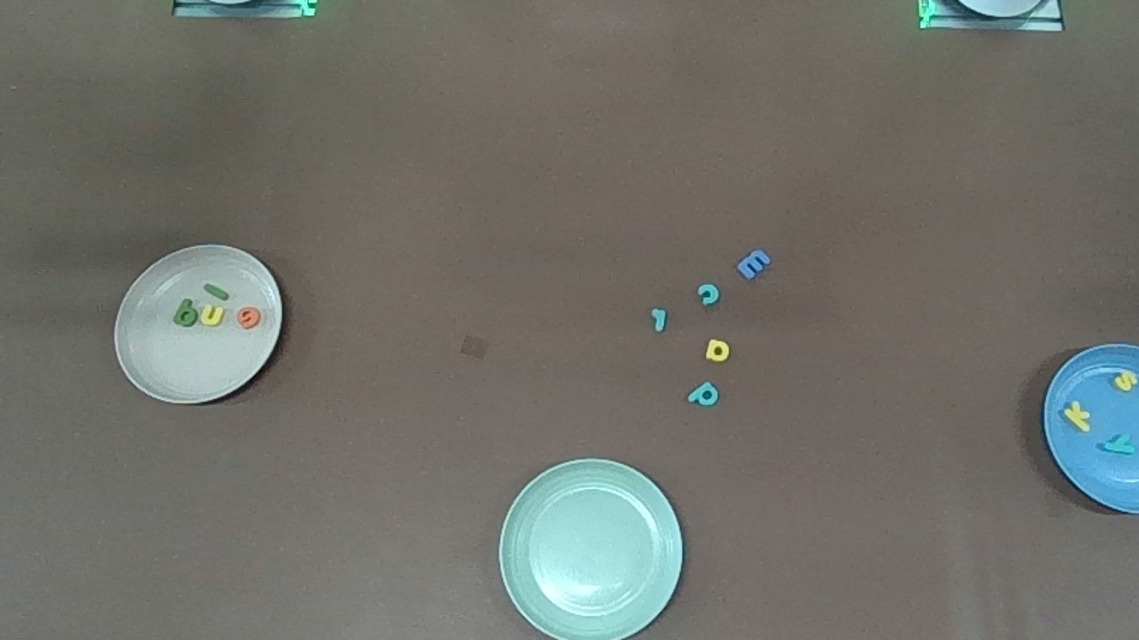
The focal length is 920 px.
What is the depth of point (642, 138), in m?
1.202
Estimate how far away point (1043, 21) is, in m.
1.258
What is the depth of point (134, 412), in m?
1.083
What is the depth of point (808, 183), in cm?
118.3
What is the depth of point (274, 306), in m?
1.114
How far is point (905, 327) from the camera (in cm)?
111.7
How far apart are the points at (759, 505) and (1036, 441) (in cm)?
33.5
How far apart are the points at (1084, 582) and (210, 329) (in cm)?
105.2
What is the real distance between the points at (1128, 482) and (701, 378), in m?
0.499
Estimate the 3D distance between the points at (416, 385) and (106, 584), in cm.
39.9
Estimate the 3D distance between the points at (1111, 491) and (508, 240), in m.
0.766
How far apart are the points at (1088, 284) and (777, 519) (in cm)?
49.5
